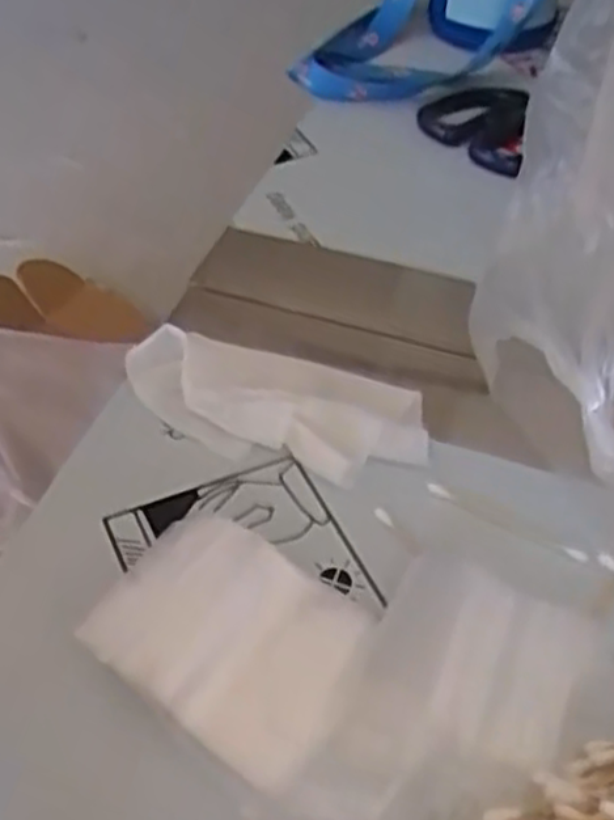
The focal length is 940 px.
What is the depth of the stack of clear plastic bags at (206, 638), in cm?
34.5
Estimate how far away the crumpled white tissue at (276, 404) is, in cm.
43.5
